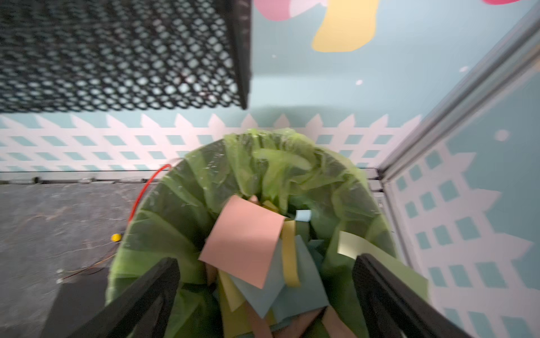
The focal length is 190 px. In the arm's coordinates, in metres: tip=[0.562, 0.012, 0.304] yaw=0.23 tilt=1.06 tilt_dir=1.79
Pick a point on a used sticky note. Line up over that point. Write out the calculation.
Used sticky note: at (235, 297)
Going straight down, the gripper lands at: (264, 287)
Offset right in the image ≈ -0.032 m
Offset up in the image ≈ -0.009 m
Image right, in the arm's axes = (cos(yaw), sin(yaw)) = (cos(0.23), sin(0.23)) = (0.974, 0.228)
Image up, in the arm's axes = (-sin(yaw), cos(yaw)) = (-0.228, 0.974)
Move = offset right × image right + offset up × image up = -0.032 × (0.974, 0.228) + (-0.009) × (-0.228, 0.974) = (-0.029, -0.016) m
Target = tip + move = (0.562, 0.012) + (-0.029, -0.016) = (0.533, -0.004) m
Distance to move = √((-0.029)² + (-0.016)²) = 0.033 m
Lined up before moving (within 0.02 m)? 0.033 ≥ 0.02, so no
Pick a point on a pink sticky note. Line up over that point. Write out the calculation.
Pink sticky note: at (240, 243)
Going straight down, the gripper lands at: (264, 287)
Offset right in the image ≈ -0.027 m
Offset up in the image ≈ 0.039 m
Image right, in the arm's axes = (cos(yaw), sin(yaw)) = (cos(0.23), sin(0.23)) = (0.974, 0.228)
Image up, in the arm's axes = (-sin(yaw), cos(yaw)) = (-0.228, 0.974)
Move = offset right × image right + offset up × image up = -0.027 × (0.974, 0.228) + 0.039 × (-0.228, 0.974) = (-0.035, 0.032) m
Target = tip + move = (0.562, 0.012) + (-0.035, 0.032) = (0.527, 0.044) m
Distance to move = √((-0.035)² + 0.032²) = 0.047 m
Lined up before moving (within 0.02 m)? 0.047 ≥ 0.02, so no
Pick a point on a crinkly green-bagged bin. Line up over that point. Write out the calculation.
Crinkly green-bagged bin: at (274, 166)
Going straight down, the gripper lands at: (264, 287)
Offset right in the image ≈ 0.010 m
Offset up in the image ≈ 0.103 m
Image right, in the arm's axes = (cos(yaw), sin(yaw)) = (cos(0.23), sin(0.23)) = (0.974, 0.228)
Image up, in the arm's axes = (-sin(yaw), cos(yaw)) = (-0.228, 0.974)
Move = offset right × image right + offset up × image up = 0.010 × (0.974, 0.228) + 0.103 × (-0.228, 0.974) = (-0.014, 0.103) m
Target = tip + move = (0.562, 0.012) + (-0.014, 0.103) = (0.548, 0.115) m
Distance to move = √((-0.014)² + 0.103²) = 0.104 m
Lined up before moving (within 0.02 m)? 0.104 ≥ 0.02, so no
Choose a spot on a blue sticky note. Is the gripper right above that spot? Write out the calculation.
Blue sticky note: at (297, 300)
Going straight down, the gripper lands at: (264, 287)
Offset right in the image ≈ 0.040 m
Offset up in the image ≈ -0.012 m
Image right, in the arm's axes = (cos(yaw), sin(yaw)) = (cos(0.23), sin(0.23)) = (0.974, 0.228)
Image up, in the arm's axes = (-sin(yaw), cos(yaw)) = (-0.228, 0.974)
Move = offset right × image right + offset up × image up = 0.040 × (0.974, 0.228) + (-0.012) × (-0.228, 0.974) = (0.042, -0.003) m
Target = tip + move = (0.562, 0.012) + (0.042, -0.003) = (0.604, 0.009) m
Distance to move = √(0.042² + (-0.003)²) = 0.042 m
Lined up (within 0.02 m)? 0.042 ≥ 0.02, so no
